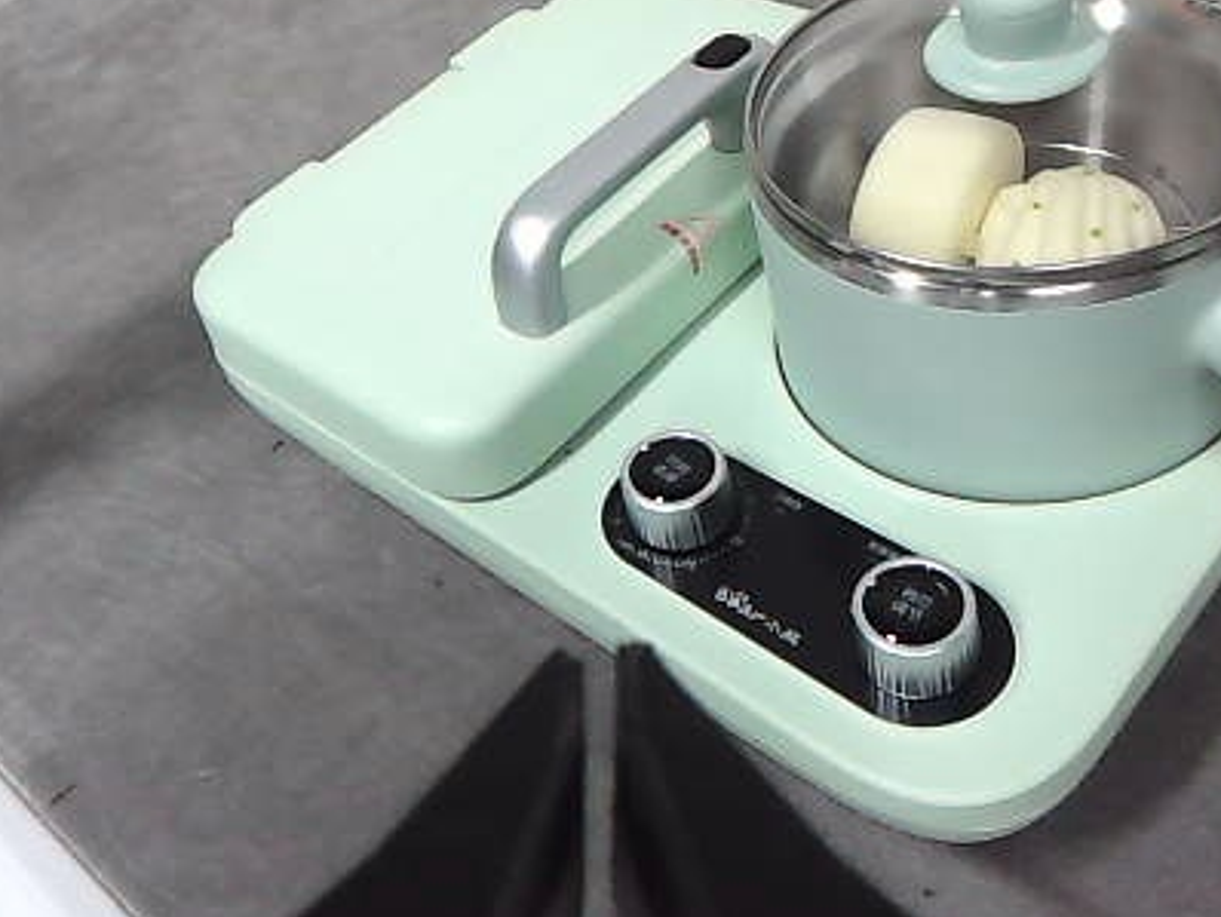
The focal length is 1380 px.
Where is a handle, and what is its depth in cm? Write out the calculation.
Position in the image: (713, 78)
Opposite edges: (498, 304), (760, 41)
Size in the image = √((760 - 498)² + (304 - 41)²) = 371 px
Real size ≈ 13.2 cm
Depth = focal length · real size / size in the image = 1380 · 13.2 / 371 = 49.1 cm
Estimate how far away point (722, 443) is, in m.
0.450
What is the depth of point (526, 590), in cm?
45.2
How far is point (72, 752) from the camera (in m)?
0.483
